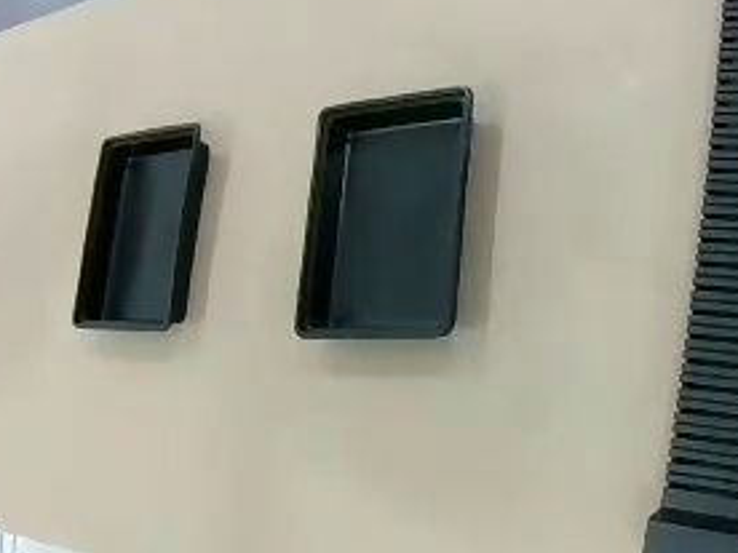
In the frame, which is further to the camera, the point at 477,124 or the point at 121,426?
the point at 121,426

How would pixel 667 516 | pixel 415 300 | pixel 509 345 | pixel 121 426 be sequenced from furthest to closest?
pixel 121 426, pixel 415 300, pixel 509 345, pixel 667 516

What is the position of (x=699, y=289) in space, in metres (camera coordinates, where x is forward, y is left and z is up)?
(0.579, -0.208, -0.006)

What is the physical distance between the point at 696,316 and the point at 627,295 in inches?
2.45

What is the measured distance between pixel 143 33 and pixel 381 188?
1.266ft

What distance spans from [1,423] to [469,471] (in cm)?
57.0

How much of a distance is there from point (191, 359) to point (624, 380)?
0.397m

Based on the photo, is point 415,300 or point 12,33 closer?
point 415,300

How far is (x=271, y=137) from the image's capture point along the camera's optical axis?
2.759ft

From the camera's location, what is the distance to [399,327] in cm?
68.6

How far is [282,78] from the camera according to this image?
850mm

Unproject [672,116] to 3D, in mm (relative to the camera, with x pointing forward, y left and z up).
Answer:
(637, -209, 115)

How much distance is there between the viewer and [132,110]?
3.150ft

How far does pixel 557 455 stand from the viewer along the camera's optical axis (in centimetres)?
63.1

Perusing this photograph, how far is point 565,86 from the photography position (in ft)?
2.265

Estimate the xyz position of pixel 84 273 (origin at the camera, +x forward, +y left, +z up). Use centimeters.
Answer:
(90.5, 27.8, 0.6)

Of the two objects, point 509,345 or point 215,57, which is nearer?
point 509,345

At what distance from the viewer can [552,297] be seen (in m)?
0.659

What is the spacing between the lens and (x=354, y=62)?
809 millimetres

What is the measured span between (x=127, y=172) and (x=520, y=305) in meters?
0.461

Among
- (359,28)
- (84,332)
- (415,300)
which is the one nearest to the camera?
(415,300)

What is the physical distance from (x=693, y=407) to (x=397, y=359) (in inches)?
9.42

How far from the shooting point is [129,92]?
0.969m
